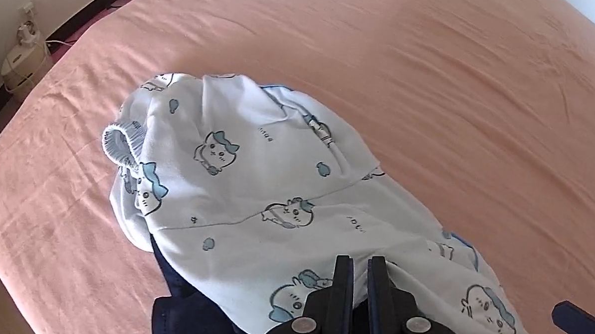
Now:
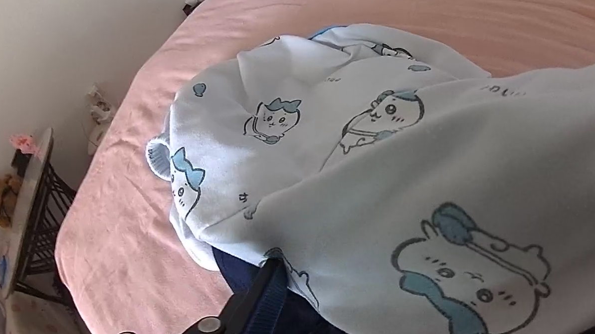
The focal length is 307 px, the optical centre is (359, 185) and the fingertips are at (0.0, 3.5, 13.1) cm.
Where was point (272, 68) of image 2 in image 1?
[225, 101]
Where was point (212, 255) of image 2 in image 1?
[149, 240]
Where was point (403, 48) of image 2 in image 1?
[325, 123]
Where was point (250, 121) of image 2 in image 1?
[200, 147]
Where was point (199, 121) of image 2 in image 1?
[169, 141]
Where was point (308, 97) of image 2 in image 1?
[246, 145]
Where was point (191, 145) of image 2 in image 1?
[161, 164]
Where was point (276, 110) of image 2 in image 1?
[219, 143]
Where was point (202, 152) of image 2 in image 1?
[169, 174]
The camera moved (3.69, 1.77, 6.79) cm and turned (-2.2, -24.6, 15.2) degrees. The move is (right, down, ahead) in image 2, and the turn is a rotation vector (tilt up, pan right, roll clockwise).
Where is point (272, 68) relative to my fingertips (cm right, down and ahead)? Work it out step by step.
Match in image 1: (225, 101)
Lens distortion: too large to triangulate
Depth by eye ≈ 18.2 cm
Right of the camera ≈ -5.7 cm
Down from the camera ≈ -7.6 cm
Offset = (right, down, depth) - fingertips = (-5.7, -7.6, 18.2) - (0.0, 3.5, 13.1) = (-5.7, -11.1, 5.1) cm
Is that point where the fingertips would close? no
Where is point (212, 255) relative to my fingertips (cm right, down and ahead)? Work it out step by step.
Match in image 1: (149, 240)
Lens distortion: too large to triangulate
Depth by eye ≈ 16.6 cm
Right of the camera ≈ -8.9 cm
Down from the camera ≈ 4.2 cm
Offset = (right, down, depth) - fingertips = (-8.9, 4.2, 16.6) - (0.0, 3.5, 13.1) = (-8.9, 0.7, 3.5) cm
Is that point where the fingertips would close? no
